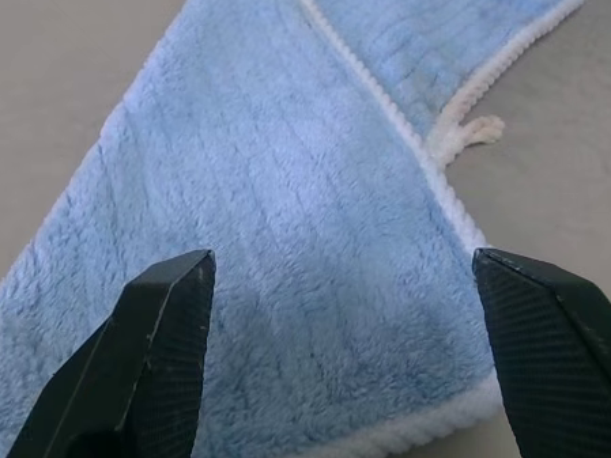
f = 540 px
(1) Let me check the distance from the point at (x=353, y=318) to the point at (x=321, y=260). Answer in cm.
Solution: 2.1
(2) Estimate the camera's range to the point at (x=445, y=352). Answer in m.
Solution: 0.141
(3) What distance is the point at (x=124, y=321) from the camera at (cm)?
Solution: 7.2
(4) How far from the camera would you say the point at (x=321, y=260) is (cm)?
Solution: 15.7
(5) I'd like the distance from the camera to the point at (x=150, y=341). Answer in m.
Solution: 0.069
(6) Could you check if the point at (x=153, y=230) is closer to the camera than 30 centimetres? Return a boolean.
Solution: True
